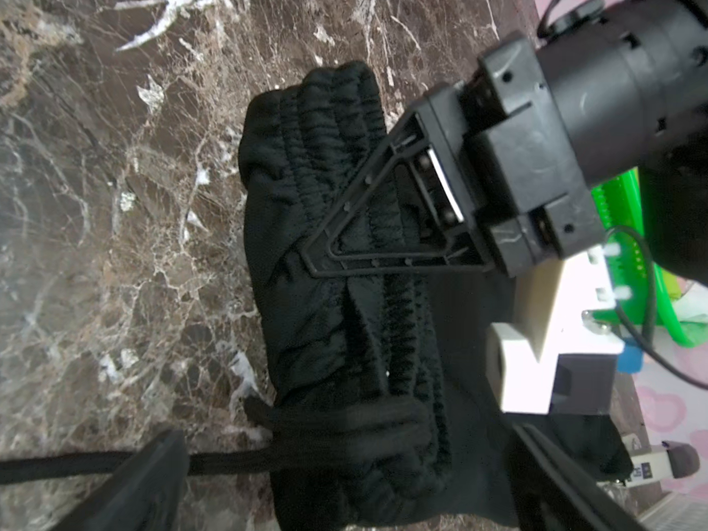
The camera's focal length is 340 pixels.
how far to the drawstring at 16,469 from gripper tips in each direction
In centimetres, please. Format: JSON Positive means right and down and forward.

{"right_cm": -11.3, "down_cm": 2.7, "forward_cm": 1.1}

